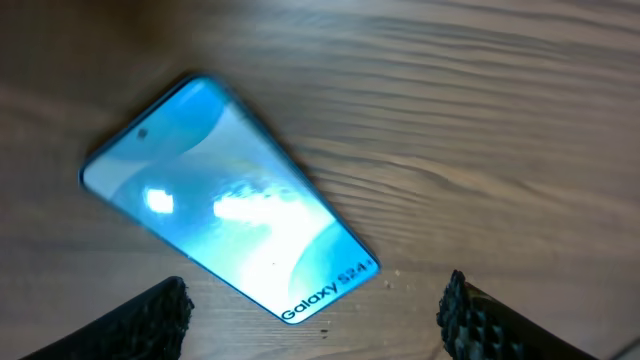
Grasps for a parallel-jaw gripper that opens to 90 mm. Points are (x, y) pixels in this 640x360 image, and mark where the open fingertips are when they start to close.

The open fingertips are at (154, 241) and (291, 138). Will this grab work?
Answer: Yes

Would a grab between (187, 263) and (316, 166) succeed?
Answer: Yes

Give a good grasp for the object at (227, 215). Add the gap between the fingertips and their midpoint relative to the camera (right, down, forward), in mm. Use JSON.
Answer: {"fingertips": [[196, 269], [325, 176]], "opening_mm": 90, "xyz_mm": [-34, 24, 176]}

